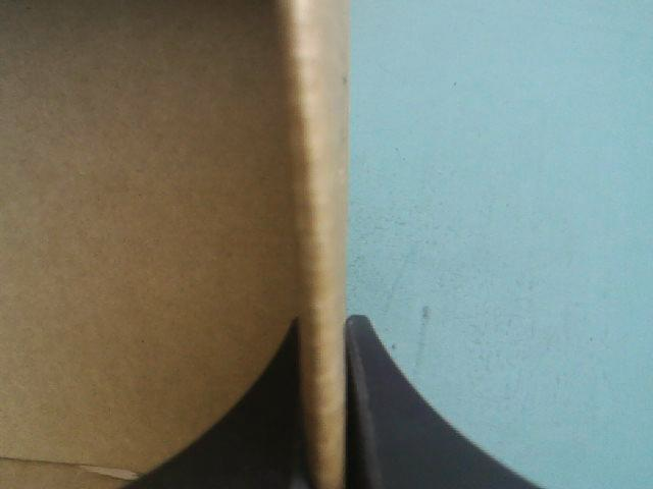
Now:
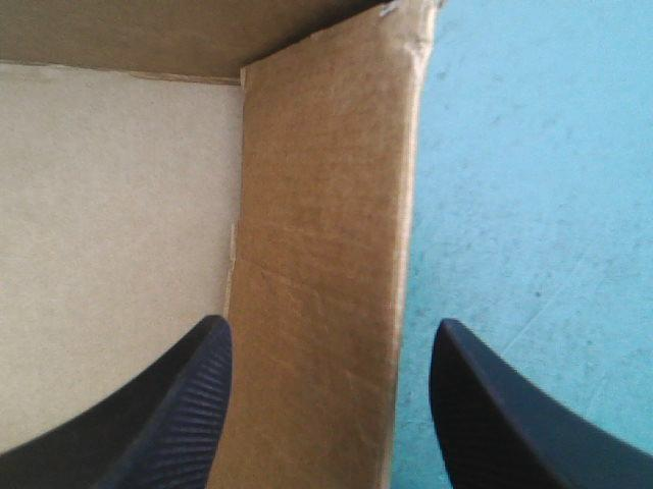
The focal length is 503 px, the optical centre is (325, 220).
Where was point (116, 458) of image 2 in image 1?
on the gripper
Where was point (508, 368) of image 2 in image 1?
on the gripper
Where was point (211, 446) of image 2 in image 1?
on the gripper
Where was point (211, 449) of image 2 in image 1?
on the gripper
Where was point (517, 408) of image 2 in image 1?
on the gripper
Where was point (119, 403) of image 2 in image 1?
on the gripper
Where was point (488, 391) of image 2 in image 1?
on the gripper
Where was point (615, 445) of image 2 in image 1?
on the gripper
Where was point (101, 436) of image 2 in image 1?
on the gripper
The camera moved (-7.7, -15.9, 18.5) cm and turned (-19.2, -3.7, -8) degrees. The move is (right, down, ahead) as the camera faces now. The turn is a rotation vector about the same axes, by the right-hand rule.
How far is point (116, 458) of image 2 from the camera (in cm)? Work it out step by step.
In image 1: it moves with the camera, so can't triangulate
Depth by eye: about 6.5 cm
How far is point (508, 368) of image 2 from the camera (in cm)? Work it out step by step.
In image 1: it moves with the camera, so can't triangulate
Depth by eye: about 9.6 cm
